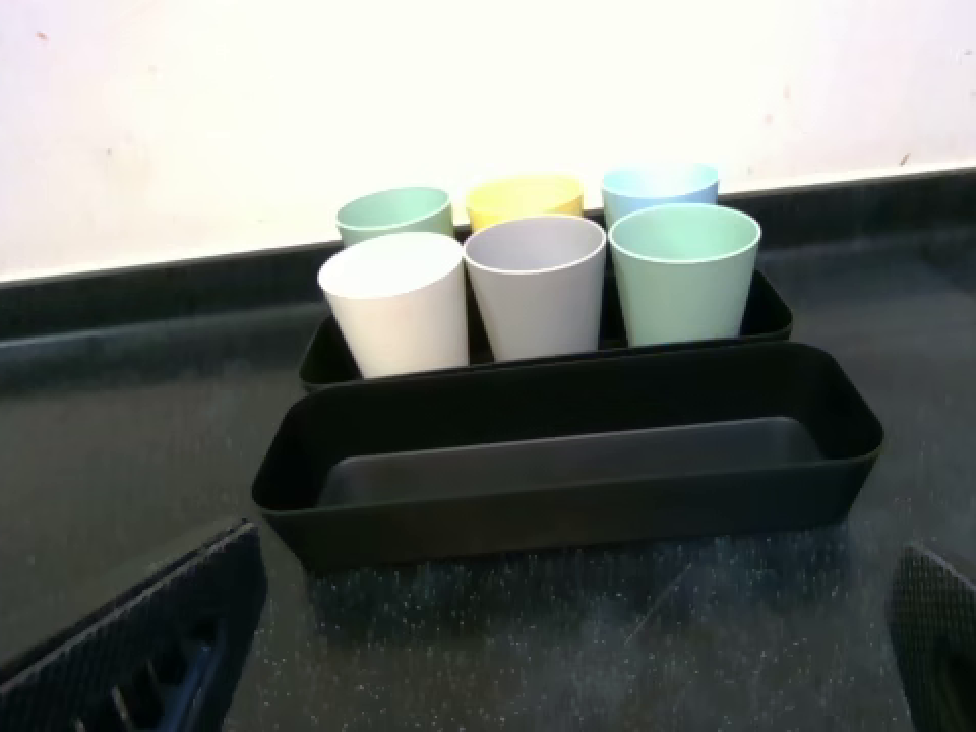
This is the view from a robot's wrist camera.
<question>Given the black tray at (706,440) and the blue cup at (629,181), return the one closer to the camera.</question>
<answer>The black tray is the nearer one.</answer>
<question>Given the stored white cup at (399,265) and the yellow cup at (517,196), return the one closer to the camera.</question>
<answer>The stored white cup is the nearer one.</answer>
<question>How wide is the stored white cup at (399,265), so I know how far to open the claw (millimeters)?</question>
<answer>Just about 64 mm.</answer>
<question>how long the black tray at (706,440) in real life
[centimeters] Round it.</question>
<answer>Roughly 26 cm at its longest.</answer>
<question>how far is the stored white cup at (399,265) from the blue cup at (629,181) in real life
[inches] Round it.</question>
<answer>The distance is about 6 in.</answer>
